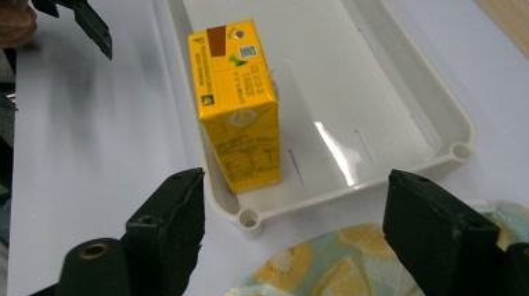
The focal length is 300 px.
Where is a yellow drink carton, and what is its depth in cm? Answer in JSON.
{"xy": [236, 104], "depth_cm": 15.3}
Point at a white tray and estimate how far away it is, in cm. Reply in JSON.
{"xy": [414, 104], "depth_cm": 28.3}
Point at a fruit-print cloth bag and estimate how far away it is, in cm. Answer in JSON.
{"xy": [331, 284], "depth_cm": 15.5}
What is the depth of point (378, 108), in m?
0.28
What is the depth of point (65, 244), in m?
0.24
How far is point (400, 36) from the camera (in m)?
0.28
